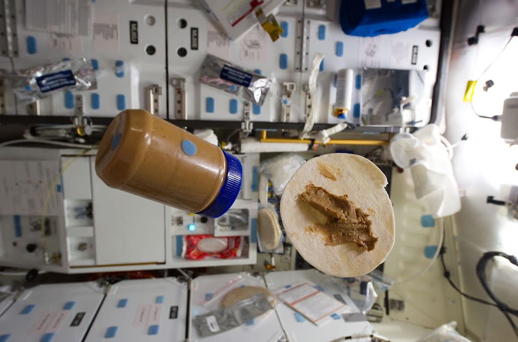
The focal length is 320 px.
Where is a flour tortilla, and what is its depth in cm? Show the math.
Pixel: (358, 193)
Edges: (329, 154), (350, 276)
Span in pixels = sqrt((350 - 329)**2 + (276 - 154)**2) = 124 px
Real span ~ 16.3 cm
Distance = focal length * real span / span in pixels = 320 * 16.3 / 124 = 42.1 cm
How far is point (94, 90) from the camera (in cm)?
75.8
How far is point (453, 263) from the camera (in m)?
0.98
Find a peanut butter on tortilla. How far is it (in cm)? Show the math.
Pixel: (339, 218)
Edges: (304, 191), (374, 247)
Span in pixels = sqrt((374 - 304)**2 + (247 - 191)**2) = 90 px
Real span ~ 11.7 cm
Distance = focal length * real span / span in pixels = 320 * 11.7 / 90 = 41.6 cm
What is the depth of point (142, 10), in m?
0.75
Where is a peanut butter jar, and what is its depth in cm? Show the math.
Pixel: (167, 165)
Edges: (102, 140), (237, 192)
Span in pixels = sqrt((237 - 102)**2 + (192 - 140)**2) = 145 px
Real span ~ 17.8 cm
Distance = focal length * real span / span in pixels = 320 * 17.8 / 145 = 39.3 cm
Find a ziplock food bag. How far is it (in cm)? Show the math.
Pixel: (53, 79)
Edges: (12, 86), (94, 72)
Span in pixels = sqrt((94 - 12)**2 + (86 - 72)**2) = 83 px
Real span ~ 18.8 cm
Distance = focal length * real span / span in pixels = 320 * 18.8 / 83 = 72.5 cm
